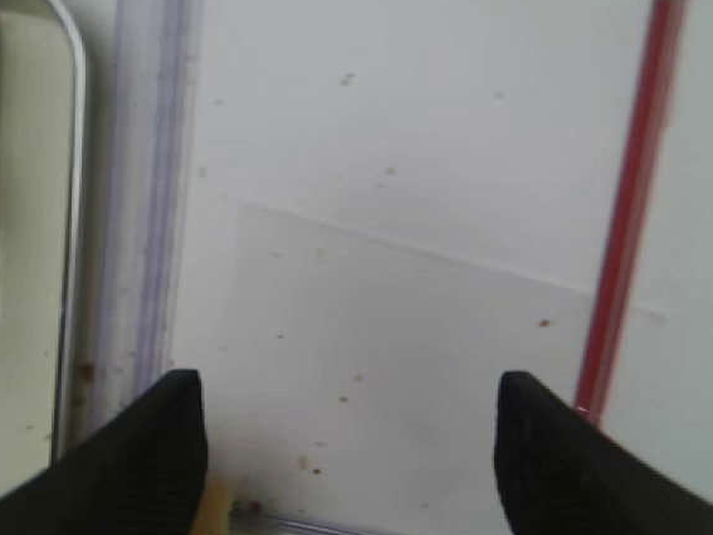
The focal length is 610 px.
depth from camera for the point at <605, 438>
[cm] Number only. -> 9.3
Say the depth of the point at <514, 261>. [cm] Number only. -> 22.1
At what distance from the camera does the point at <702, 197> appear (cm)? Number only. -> 21.3
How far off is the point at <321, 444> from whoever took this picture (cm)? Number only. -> 23.7
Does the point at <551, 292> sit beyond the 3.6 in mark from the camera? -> Yes
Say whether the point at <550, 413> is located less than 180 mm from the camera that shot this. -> Yes
